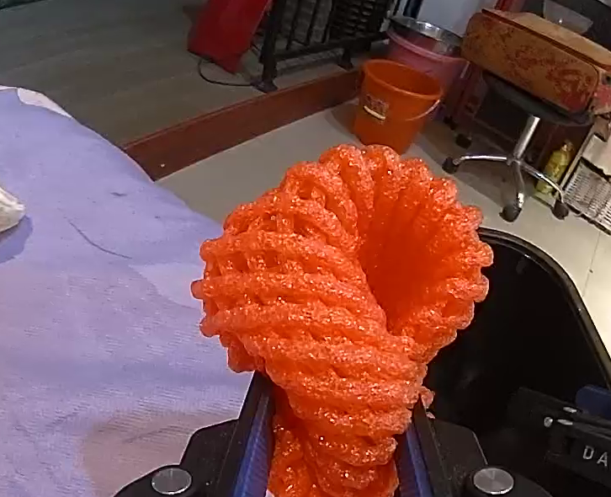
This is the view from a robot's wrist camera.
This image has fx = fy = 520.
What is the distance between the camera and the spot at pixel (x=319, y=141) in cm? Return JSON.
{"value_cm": 177.9}

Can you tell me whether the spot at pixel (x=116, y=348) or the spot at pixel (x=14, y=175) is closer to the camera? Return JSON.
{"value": "spot at pixel (x=116, y=348)"}

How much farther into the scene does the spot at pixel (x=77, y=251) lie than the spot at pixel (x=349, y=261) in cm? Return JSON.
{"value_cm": 15.9}

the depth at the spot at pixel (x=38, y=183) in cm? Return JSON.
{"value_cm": 31.0}

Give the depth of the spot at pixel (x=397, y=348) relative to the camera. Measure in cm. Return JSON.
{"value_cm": 10.4}

